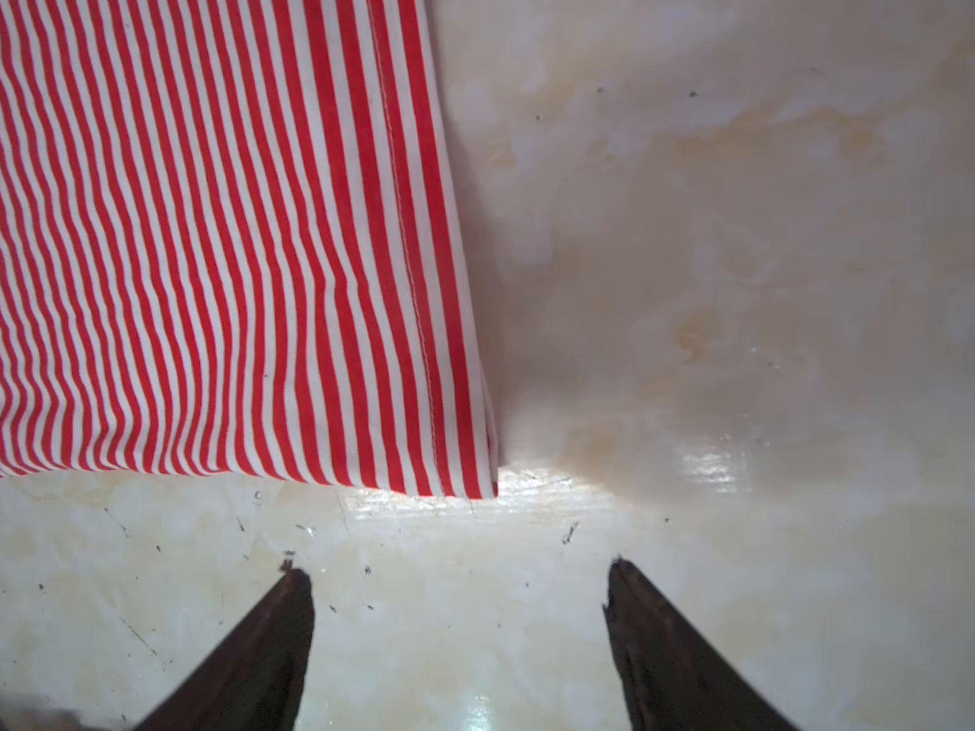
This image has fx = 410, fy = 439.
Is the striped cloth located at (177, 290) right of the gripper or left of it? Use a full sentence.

In the photo, the striped cloth located at (177, 290) is found to the left of the gripper.

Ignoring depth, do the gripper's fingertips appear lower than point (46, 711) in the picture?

No.

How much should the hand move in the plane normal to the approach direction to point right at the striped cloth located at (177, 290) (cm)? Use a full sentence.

In the gripper's own frame, pointing the fingers straight at the striped cloth located at (177, 290) calls for a shift of 11.0cm left and 3.4cm up.

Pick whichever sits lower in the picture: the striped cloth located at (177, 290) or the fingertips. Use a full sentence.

The fingertips are lower in the picture.

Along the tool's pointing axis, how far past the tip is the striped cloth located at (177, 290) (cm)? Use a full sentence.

In the gripper's forward direction, the gap from the tips to the striped cloth located at (177, 290) measures 9.6cm.

